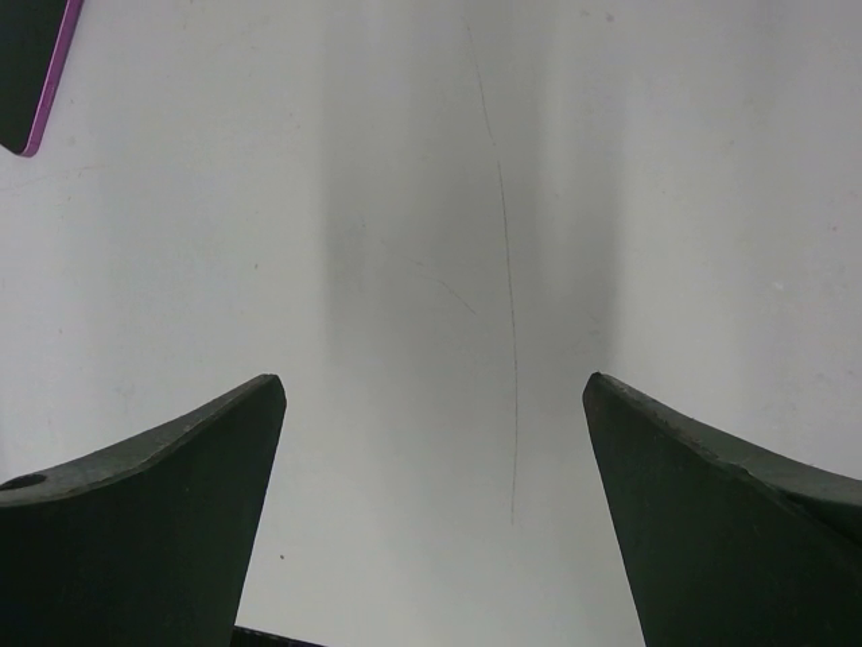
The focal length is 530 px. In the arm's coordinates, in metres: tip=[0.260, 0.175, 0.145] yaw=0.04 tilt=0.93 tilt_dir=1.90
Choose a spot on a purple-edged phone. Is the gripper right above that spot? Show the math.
Purple-edged phone: pixel (37, 27)
Where the gripper would land: (527, 356)
Gap right in the picture ≈ -0.333 m
Gap up in the picture ≈ 0.226 m
Picture right, in the arm's axes = (cos(yaw), sin(yaw)) = (cos(0.04), sin(0.04)) = (0.999, 0.040)
Picture up, in the arm's axes = (-sin(yaw), cos(yaw)) = (-0.040, 0.999)
Move = gap right · picture right + gap up · picture up = -0.333 · (0.999, 0.040) + 0.226 · (-0.040, 0.999) = (-0.342, 0.212) m
New position = tip + move = (0.260, 0.175) + (-0.342, 0.212) = (-0.082, 0.387) m
Length of the move = √((-0.342)² + 0.212²) = 0.402 m
Lined up (within 0.02 m)? 0.402 ≥ 0.02, so no
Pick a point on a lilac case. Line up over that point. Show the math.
Lilac case: pixel (55, 57)
Where the gripper would land: (527, 356)
Gap right in the picture ≈ -0.320 m
Gap up in the picture ≈ 0.204 m
Picture right, in the arm's axes = (cos(yaw), sin(yaw)) = (cos(0.04), sin(0.04)) = (0.999, 0.040)
Picture up, in the arm's axes = (-sin(yaw), cos(yaw)) = (-0.040, 0.999)
Move = gap right · picture right + gap up · picture up = -0.320 · (0.999, 0.040) + 0.204 · (-0.040, 0.999) = (-0.328, 0.191) m
New position = tip + move = (0.260, 0.175) + (-0.328, 0.191) = (-0.068, 0.366) m
Length of the move = √((-0.328)² + 0.191²) = 0.380 m
Lined up before the move (within 0.02 m)? 0.380 ≥ 0.02, so no
